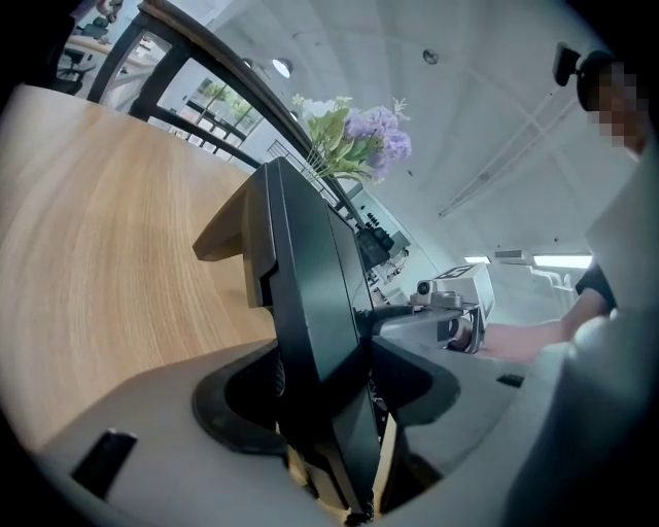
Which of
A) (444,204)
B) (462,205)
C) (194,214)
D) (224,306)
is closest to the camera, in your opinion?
(224,306)

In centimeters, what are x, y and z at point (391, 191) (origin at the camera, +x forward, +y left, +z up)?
(489.0, -221.2, 251.4)

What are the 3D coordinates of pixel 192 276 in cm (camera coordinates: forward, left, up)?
(13.5, 14.5, -1.3)

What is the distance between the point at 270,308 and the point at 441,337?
15.1 centimetres

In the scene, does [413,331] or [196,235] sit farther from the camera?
[196,235]

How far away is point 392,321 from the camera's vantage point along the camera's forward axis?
0.390 ft

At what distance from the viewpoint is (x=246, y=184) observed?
0.100m

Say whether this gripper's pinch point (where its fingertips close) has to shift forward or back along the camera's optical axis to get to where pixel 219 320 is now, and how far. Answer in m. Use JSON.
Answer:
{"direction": "forward", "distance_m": 0.023}

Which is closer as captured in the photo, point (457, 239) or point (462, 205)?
point (462, 205)

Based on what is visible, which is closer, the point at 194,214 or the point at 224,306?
the point at 224,306

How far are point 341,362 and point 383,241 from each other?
2084 millimetres

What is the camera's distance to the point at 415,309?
7.40 inches

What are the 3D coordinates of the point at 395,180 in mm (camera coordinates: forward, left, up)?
(4660, -2303, 2843)

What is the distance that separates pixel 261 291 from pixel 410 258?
559.5cm

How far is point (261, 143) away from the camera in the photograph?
4.090 m

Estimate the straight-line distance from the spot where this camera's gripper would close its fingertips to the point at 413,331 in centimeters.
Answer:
6.3

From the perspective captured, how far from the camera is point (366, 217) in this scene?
18.466 feet

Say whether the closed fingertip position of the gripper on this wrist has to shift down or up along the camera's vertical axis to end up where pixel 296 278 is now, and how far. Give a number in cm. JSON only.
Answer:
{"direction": "up", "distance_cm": 4.6}

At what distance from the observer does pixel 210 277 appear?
0.153 meters

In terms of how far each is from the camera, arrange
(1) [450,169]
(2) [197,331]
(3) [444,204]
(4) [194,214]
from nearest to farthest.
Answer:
(2) [197,331] < (4) [194,214] < (1) [450,169] < (3) [444,204]

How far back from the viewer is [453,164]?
2454 millimetres

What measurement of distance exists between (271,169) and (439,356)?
0.151 meters

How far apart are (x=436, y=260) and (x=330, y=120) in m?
5.593

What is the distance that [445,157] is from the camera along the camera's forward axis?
253.2 cm

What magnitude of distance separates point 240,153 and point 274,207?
2.051ft

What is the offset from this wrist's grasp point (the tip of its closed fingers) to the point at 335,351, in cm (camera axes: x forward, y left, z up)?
(-2.4, 0.4, 0.1)

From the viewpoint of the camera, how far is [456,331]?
0.440 ft
